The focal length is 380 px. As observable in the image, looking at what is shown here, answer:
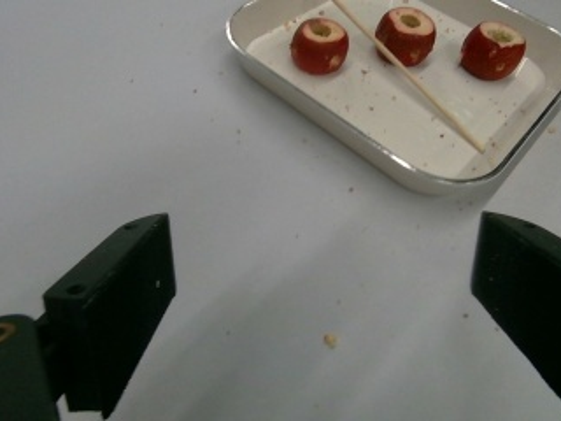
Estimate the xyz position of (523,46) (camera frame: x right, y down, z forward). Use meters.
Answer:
(0.126, -0.085, 0.195)

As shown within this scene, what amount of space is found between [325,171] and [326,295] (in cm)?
5.7

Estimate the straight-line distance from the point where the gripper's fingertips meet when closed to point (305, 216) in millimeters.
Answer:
42

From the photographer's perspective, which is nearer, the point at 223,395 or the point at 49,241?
the point at 223,395

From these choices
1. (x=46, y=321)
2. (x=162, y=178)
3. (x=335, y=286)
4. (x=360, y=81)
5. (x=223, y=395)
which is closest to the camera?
(x=46, y=321)

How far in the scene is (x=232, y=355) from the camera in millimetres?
123

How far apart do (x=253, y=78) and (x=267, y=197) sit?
7.1 cm

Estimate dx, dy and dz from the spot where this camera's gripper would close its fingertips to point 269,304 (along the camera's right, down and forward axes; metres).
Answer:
(-0.015, 0.026, 0.021)

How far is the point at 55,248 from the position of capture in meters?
0.139

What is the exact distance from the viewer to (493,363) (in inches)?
5.02

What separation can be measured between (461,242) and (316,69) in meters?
0.108

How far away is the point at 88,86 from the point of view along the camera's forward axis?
184 millimetres

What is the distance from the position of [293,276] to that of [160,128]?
9.2 centimetres

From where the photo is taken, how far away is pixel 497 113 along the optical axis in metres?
0.193

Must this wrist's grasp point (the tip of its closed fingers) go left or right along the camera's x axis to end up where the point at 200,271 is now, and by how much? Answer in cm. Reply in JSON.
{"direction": "left", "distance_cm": 4.0}

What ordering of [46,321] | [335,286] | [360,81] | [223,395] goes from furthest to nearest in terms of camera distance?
[360,81], [335,286], [223,395], [46,321]

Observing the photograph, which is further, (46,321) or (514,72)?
(514,72)

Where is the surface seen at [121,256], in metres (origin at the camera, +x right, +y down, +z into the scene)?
(-0.030, 0.009, 0.073)

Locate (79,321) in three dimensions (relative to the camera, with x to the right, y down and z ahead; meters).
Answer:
(-0.032, 0.018, 0.060)

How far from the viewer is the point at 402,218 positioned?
157 mm

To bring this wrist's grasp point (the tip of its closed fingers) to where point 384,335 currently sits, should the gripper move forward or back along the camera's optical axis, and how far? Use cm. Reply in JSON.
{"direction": "forward", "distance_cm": 1.8}

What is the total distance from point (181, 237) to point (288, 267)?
0.042 metres

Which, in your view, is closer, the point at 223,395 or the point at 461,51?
the point at 223,395

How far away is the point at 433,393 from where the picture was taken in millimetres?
121

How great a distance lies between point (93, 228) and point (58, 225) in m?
0.013

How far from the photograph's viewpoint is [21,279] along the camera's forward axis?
5.16 inches

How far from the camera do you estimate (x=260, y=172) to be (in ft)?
0.539
